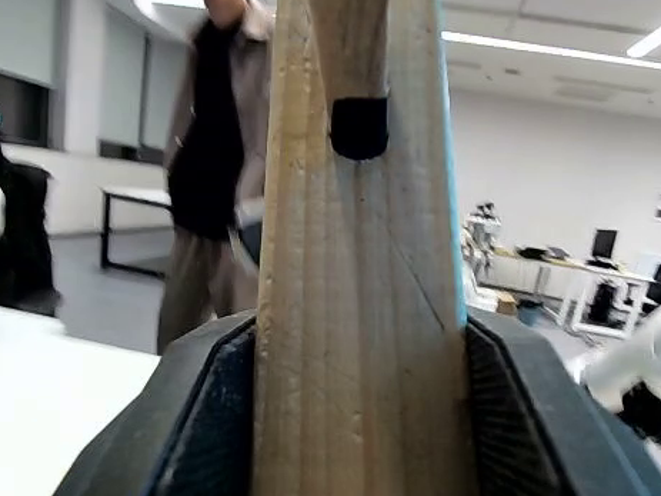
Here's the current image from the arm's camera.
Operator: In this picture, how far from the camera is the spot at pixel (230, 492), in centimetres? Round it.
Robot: 7
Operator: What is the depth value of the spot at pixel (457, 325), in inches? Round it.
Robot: 3
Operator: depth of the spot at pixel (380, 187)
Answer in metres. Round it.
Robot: 0.09
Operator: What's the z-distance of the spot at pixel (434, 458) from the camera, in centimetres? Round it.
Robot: 7
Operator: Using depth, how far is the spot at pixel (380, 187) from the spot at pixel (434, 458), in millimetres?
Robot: 51
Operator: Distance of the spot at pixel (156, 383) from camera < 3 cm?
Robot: no
